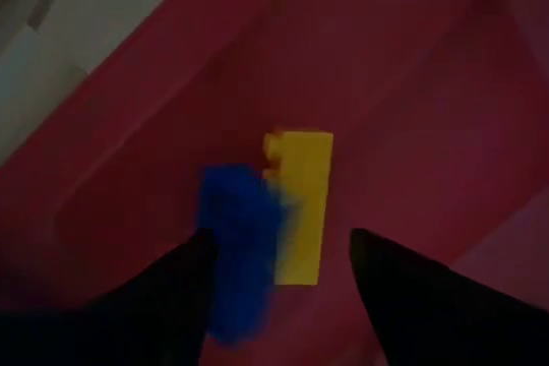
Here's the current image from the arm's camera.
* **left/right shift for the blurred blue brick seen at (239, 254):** 16 millimetres to the left
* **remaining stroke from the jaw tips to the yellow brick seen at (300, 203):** 23 millimetres
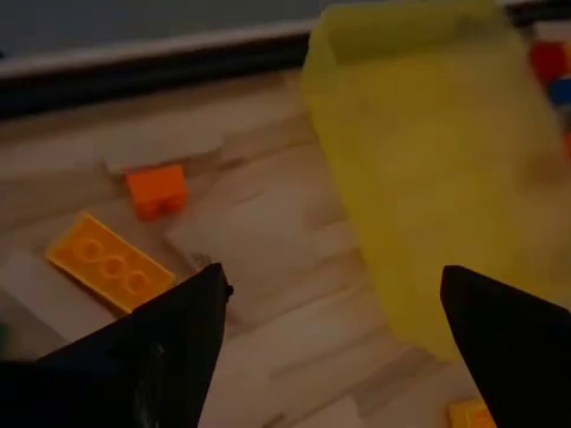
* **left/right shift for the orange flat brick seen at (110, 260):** 124 millimetres to the left
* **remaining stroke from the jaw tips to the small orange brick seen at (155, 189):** 125 millimetres
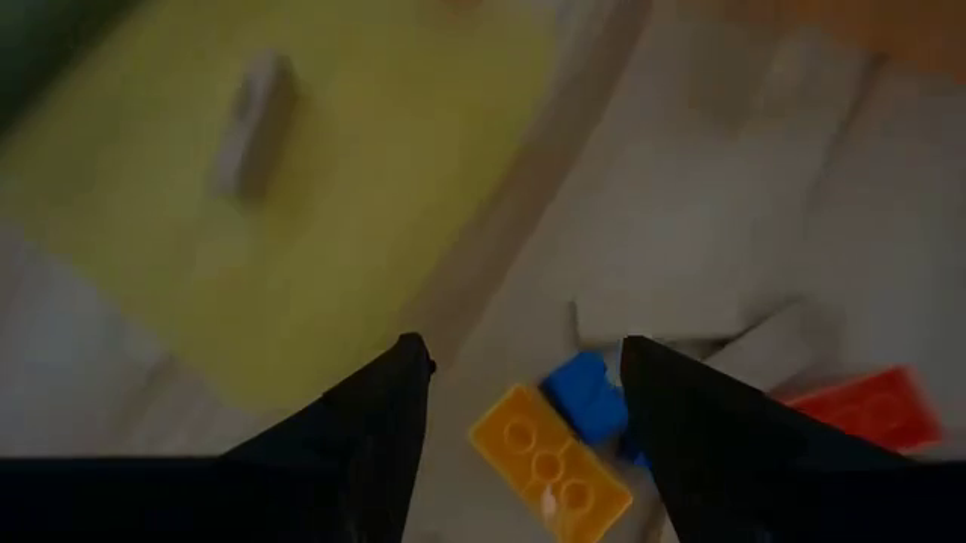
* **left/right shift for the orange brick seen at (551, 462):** 16 millimetres to the right
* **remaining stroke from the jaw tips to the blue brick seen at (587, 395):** 70 millimetres
